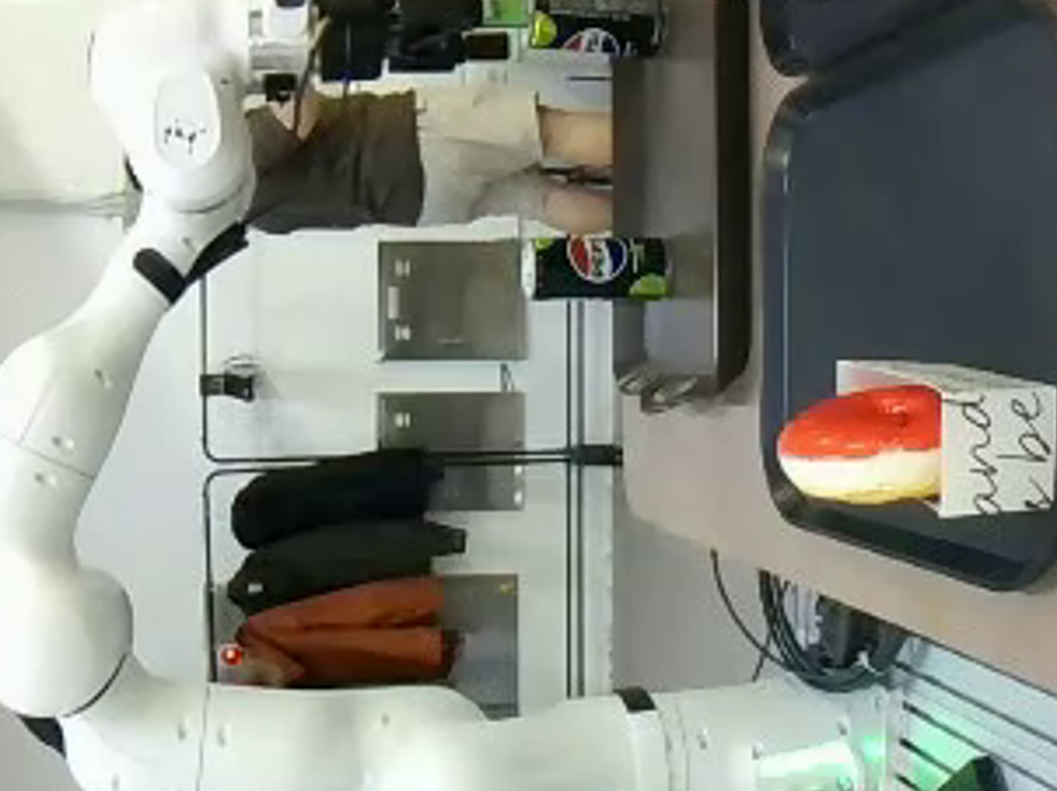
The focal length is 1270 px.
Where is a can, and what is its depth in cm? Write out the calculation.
Location: (572, 267)
Edges: (526, 269), (666, 269)
Size in the image = 666 − 526 = 140 px
Physical size ≈ 11.2 cm
Depth = focal length × physical size / size in the image = 1270 × 11.2 / 140 = 101.6 cm
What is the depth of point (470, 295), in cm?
410.0
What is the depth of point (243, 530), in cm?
401.2
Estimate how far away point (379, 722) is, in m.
0.979
